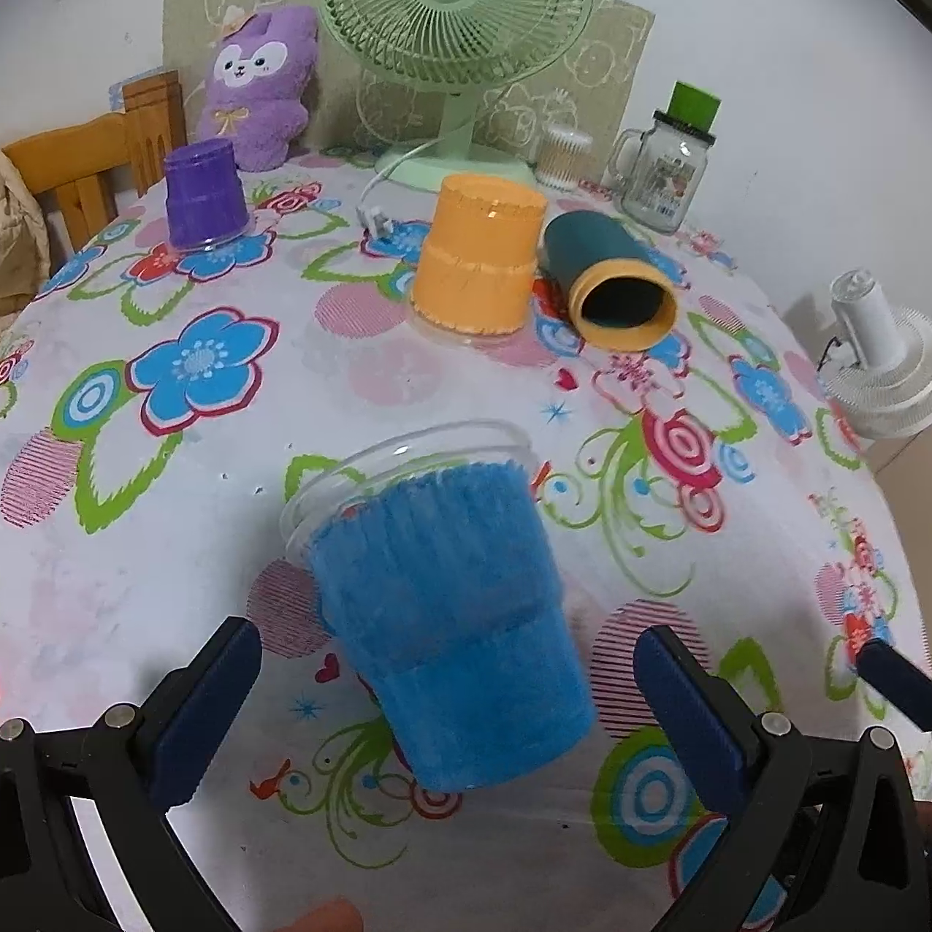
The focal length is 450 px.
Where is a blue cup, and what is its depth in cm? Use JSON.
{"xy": [447, 611], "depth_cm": 9.2}
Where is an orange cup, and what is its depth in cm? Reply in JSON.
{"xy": [476, 264], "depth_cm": 19.6}
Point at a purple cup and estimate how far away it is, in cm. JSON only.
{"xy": [204, 195], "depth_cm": 23.2}
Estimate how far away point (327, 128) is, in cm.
41.6
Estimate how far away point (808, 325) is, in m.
0.617
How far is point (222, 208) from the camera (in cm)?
24.9
